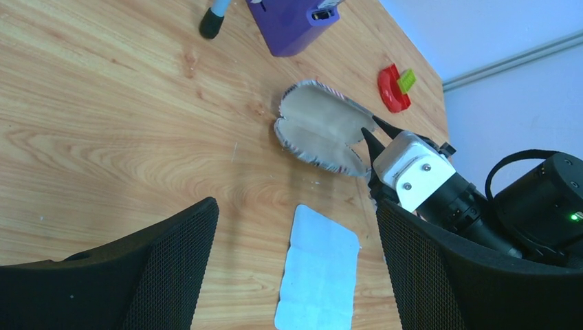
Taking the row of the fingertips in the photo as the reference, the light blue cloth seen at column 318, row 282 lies below it.
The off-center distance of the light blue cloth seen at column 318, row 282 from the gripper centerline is 2.6cm right.
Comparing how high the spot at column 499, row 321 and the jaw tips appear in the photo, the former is lower.
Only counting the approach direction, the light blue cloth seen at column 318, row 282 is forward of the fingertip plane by 4.3cm.
